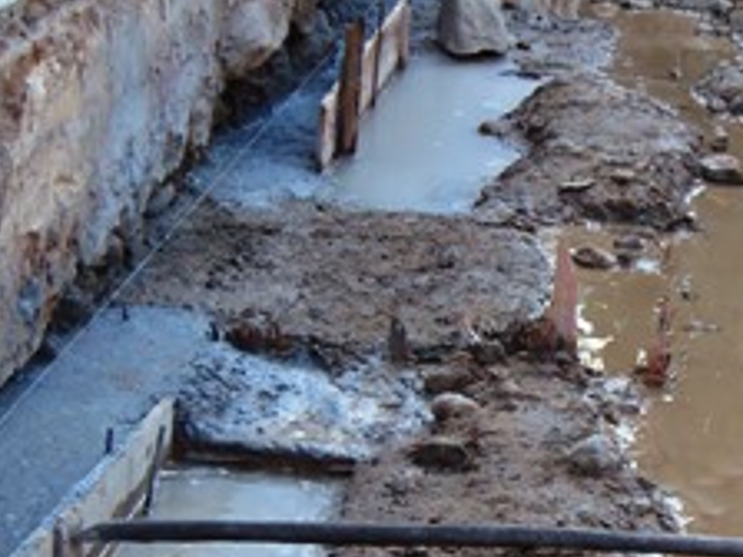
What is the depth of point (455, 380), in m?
5.337
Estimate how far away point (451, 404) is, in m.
5.139
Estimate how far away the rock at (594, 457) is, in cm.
483.9
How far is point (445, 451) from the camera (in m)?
4.807
